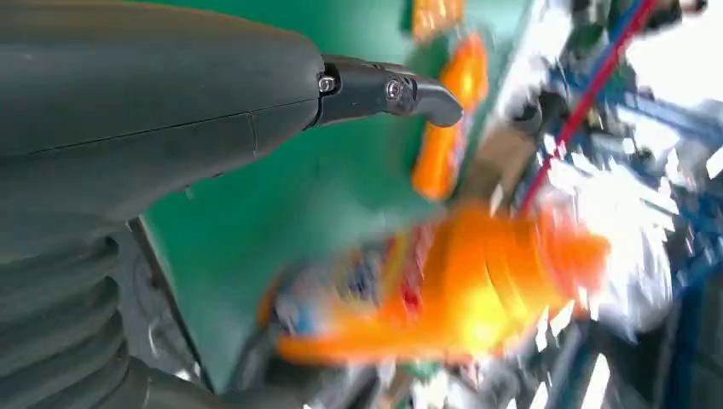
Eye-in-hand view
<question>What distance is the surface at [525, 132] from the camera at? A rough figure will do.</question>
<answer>102 centimetres.</answer>
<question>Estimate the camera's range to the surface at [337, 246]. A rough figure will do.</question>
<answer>59 centimetres.</answer>
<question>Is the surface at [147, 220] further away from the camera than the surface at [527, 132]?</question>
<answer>No.</answer>
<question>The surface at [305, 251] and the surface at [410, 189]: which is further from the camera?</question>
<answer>The surface at [410, 189].</answer>
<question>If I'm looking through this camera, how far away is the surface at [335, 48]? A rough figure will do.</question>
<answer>35 centimetres.</answer>
